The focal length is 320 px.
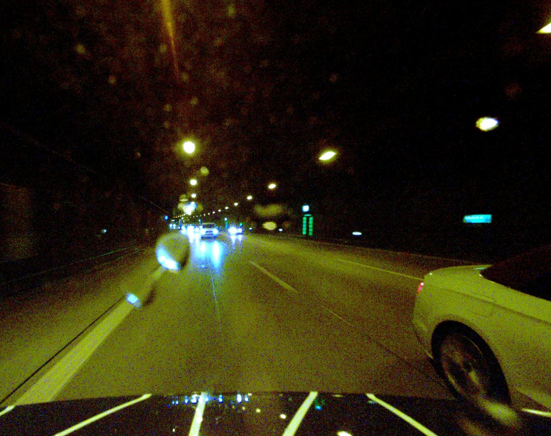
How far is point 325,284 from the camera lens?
919 centimetres

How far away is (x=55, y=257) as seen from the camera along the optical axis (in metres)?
9.99

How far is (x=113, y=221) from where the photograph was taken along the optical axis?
17175 mm

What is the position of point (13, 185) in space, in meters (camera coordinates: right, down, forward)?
(-7.12, -0.92, 7.62)

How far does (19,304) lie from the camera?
629cm

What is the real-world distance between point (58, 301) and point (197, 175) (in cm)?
1564

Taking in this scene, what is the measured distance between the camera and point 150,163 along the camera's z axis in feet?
55.3

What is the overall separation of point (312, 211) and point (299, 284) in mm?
24400

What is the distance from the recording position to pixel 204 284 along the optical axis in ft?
29.3

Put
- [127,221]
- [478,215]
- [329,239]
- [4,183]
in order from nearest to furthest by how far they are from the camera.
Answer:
[4,183], [478,215], [127,221], [329,239]

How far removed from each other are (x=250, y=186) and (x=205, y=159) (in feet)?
39.5

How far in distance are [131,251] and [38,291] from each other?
42.0 ft

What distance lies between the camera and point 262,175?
22.7m

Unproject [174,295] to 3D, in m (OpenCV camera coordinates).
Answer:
(-2.42, 1.88, 7.45)

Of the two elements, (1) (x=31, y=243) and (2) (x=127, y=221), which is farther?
(2) (x=127, y=221)

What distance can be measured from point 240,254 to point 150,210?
16.9m

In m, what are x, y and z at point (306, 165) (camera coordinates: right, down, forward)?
(1.61, -2.97, 19.42)

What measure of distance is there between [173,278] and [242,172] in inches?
473

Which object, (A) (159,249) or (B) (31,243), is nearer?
(B) (31,243)

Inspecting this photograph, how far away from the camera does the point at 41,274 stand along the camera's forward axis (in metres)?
9.07

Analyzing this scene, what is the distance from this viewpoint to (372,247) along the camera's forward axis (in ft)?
65.9

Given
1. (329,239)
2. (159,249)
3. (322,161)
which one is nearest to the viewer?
(322,161)

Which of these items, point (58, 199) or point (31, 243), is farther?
point (58, 199)
